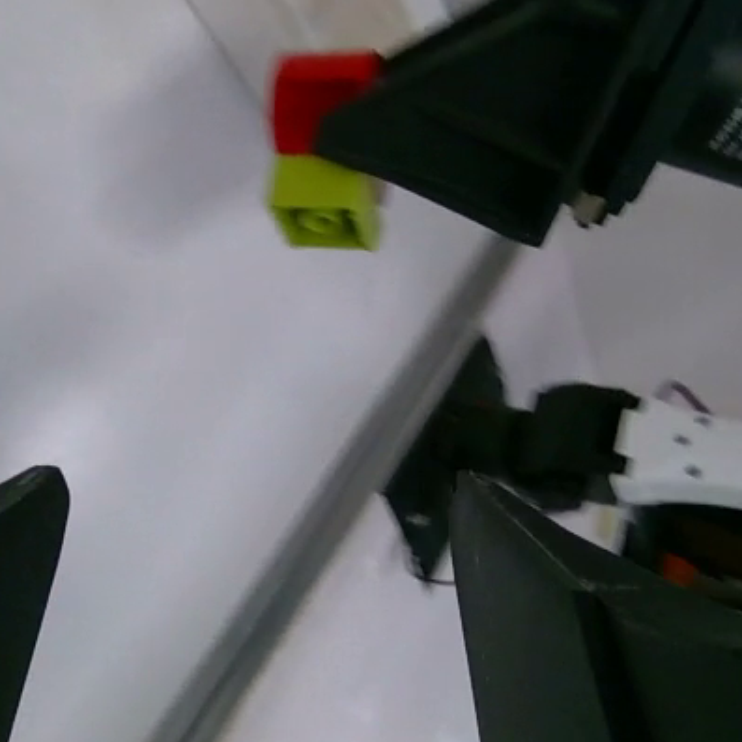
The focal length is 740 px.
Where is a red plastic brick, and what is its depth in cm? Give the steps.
Location: (314, 83)
Edge pixels: (281, 61), (333, 107)
Apparent size = sqrt((333 - 281)**2 + (107 - 61)**2) = 69 px
True size ~ 2.2 cm
Depth = focal length * true size / apparent size = 740 * 2.2 / 69 = 23.6 cm
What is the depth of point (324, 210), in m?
0.236
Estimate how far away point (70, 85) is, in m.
0.342
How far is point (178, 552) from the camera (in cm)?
41.0
